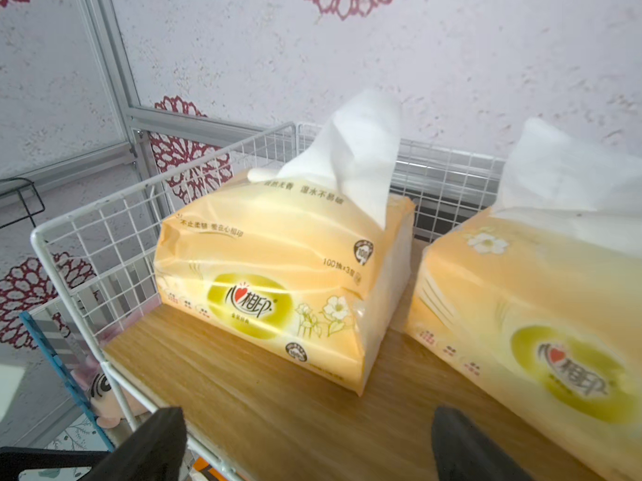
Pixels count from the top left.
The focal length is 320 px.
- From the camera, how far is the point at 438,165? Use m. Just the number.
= 0.368
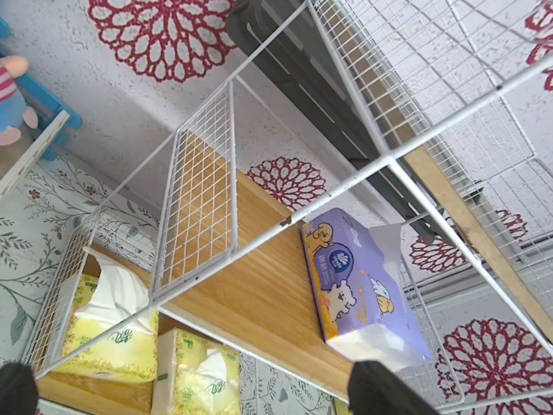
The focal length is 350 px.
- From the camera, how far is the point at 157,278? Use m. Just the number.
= 0.241
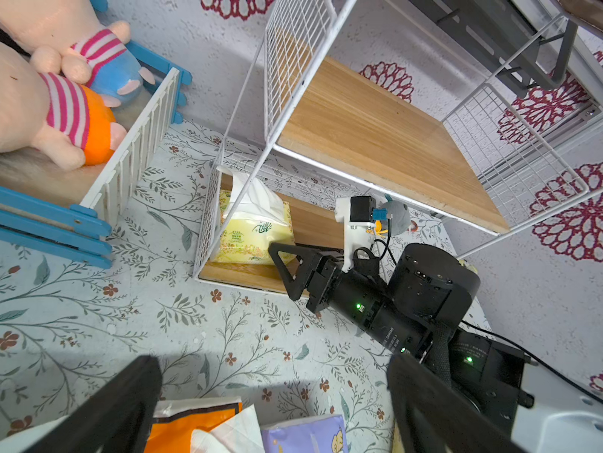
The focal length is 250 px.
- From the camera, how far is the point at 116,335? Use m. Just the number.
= 0.263
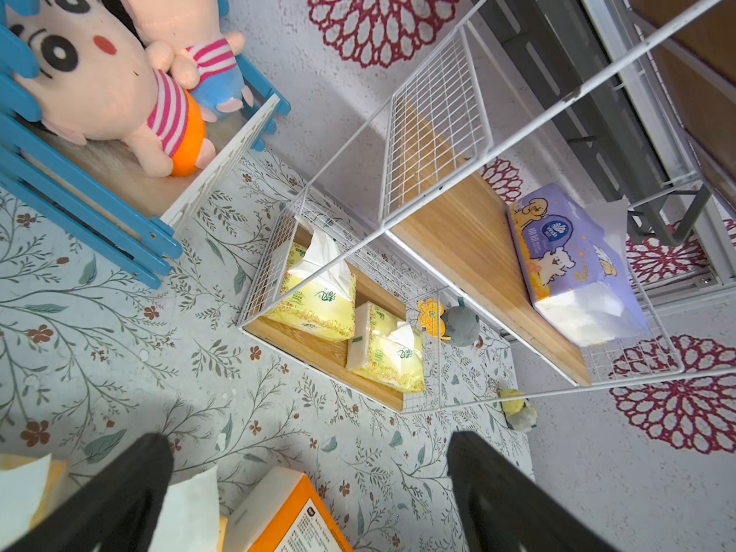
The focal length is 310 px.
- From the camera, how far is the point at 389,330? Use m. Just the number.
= 0.469
